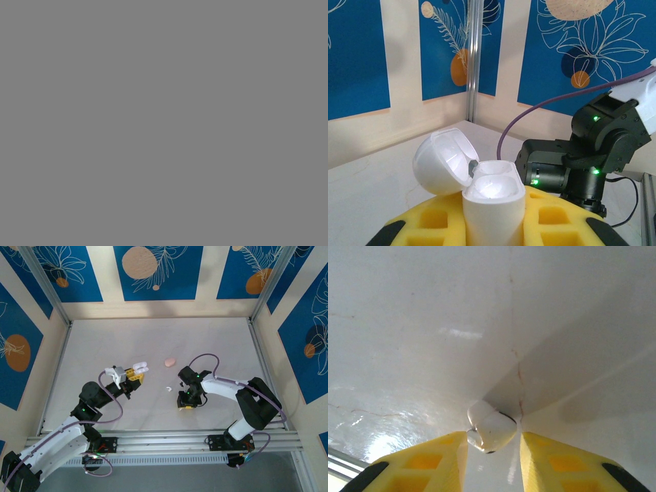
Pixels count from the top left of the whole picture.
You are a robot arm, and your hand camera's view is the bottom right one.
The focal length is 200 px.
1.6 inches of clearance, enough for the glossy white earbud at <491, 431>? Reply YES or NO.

YES

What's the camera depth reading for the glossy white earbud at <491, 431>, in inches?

Estimated at 3.5 inches.

